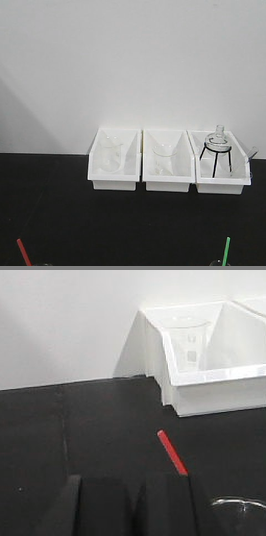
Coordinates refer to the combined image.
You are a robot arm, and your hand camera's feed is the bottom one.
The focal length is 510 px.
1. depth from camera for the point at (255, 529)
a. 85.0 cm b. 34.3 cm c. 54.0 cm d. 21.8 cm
b
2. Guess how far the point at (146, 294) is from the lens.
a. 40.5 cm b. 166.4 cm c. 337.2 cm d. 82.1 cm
d
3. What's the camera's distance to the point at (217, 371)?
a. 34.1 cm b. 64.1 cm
b
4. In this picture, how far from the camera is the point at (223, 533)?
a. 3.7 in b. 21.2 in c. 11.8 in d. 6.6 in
a
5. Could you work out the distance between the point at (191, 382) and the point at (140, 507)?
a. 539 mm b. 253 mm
a
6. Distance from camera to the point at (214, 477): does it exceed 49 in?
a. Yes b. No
b
